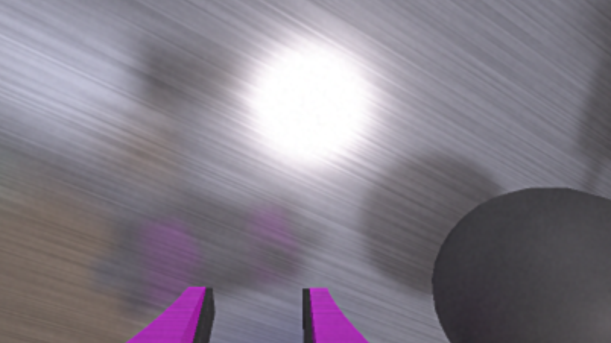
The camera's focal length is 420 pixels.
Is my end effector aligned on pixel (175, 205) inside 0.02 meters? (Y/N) N
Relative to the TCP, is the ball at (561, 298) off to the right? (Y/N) Y
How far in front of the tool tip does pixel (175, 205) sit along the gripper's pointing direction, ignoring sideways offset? 1.4 centimeters
